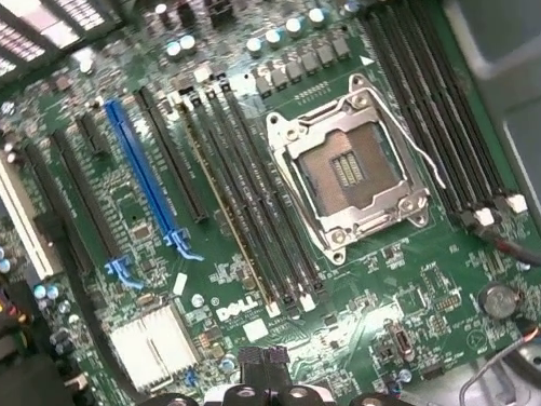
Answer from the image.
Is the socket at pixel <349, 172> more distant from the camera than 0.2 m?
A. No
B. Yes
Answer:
B
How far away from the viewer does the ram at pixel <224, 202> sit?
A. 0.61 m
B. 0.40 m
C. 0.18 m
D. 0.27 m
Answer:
D
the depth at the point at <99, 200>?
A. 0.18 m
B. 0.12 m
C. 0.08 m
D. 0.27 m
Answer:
D
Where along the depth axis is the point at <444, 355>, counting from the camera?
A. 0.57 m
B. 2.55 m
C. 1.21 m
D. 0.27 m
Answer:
D
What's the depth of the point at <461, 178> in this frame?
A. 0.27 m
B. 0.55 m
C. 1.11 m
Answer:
A
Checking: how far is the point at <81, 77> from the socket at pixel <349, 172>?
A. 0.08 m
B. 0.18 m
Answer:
B
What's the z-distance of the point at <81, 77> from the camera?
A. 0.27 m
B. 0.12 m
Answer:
A
